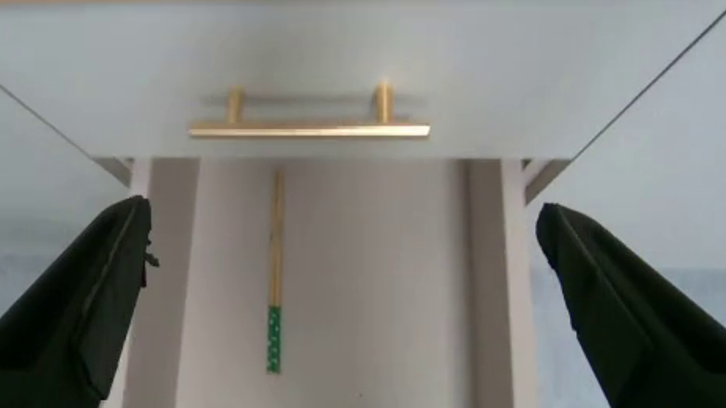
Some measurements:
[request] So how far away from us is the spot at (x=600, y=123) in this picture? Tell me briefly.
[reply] Estimated at 0.373 metres.
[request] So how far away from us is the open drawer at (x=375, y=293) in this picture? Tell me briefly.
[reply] Estimated at 0.565 metres.
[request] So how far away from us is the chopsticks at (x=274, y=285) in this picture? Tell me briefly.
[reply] Estimated at 0.562 metres.
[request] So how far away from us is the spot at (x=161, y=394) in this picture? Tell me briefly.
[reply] Estimated at 0.487 metres.
